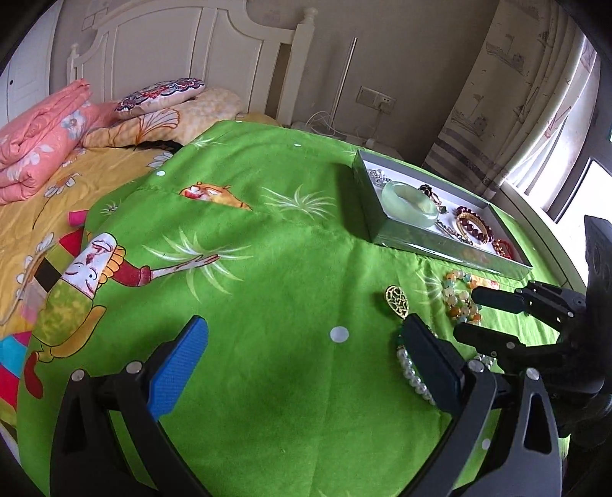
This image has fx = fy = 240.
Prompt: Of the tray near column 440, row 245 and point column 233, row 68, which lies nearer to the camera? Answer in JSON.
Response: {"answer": "tray near column 440, row 245"}

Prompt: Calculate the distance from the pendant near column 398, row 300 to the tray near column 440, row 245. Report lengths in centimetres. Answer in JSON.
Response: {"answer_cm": 8.9}

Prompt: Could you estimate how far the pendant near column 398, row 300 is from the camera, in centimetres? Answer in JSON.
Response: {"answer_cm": 16.6}

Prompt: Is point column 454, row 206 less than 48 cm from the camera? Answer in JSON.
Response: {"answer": true}

